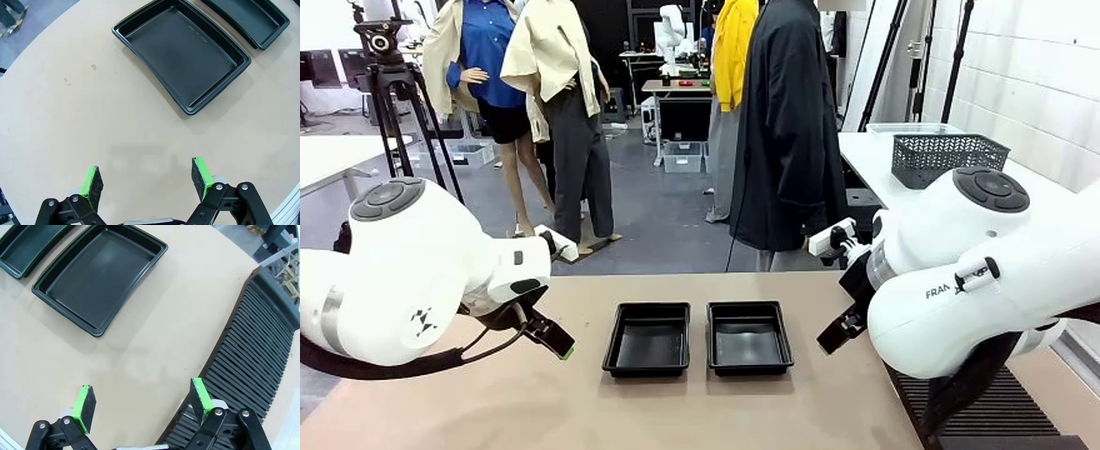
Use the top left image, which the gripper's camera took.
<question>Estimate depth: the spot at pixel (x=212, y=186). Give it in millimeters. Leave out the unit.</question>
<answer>93</answer>
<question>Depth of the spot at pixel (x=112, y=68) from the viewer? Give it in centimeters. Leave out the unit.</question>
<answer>26.8</answer>
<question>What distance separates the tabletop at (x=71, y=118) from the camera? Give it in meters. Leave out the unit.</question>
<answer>0.262</answer>
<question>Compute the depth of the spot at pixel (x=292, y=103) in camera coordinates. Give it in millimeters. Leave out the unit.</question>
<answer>231</answer>
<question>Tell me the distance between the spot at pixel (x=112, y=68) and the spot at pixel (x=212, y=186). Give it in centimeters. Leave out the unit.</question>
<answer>23.5</answer>
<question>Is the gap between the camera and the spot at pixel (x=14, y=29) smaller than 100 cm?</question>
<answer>no</answer>
